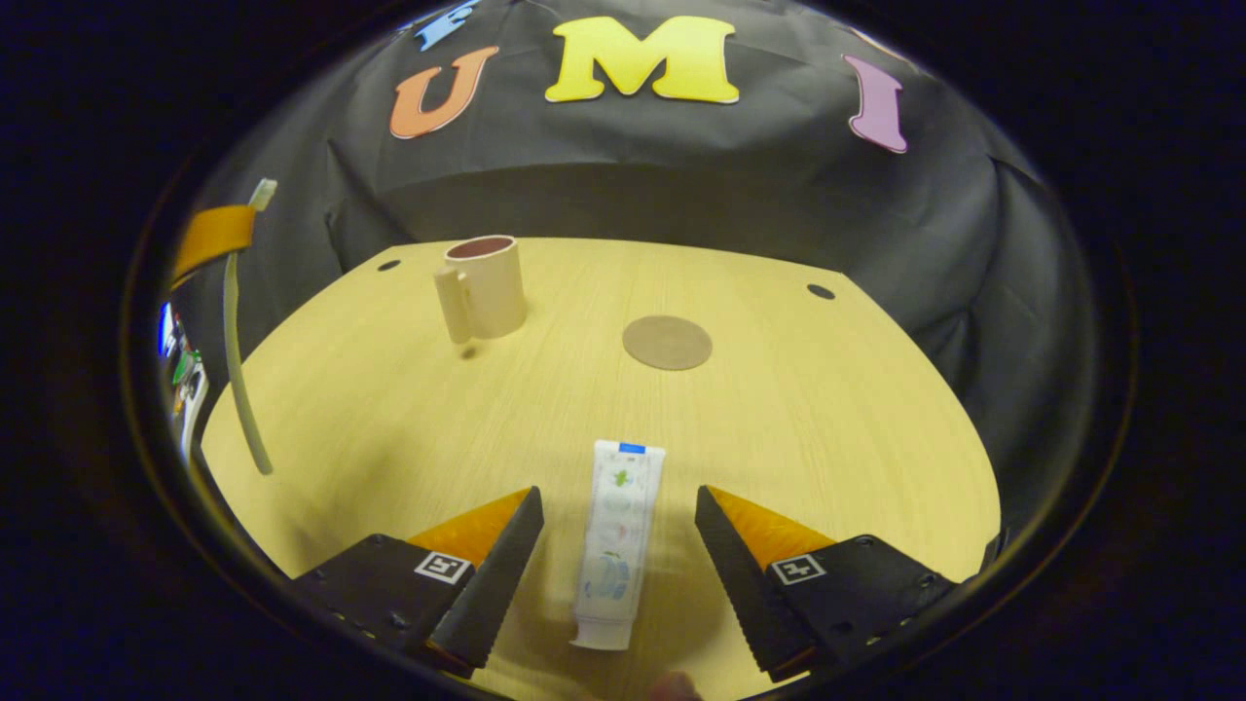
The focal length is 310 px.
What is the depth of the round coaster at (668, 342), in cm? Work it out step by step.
Real size ≈ 9.1 cm
Edges: (623, 342), (712, 342)
Size in the image = 712 - 623 = 89 px
Distance from the camera = focal length · real size / size in the image = 310 · 9.1 / 89 = 31.7 cm
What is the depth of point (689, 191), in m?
0.466
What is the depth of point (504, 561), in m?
0.085
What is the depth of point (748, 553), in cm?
8.2
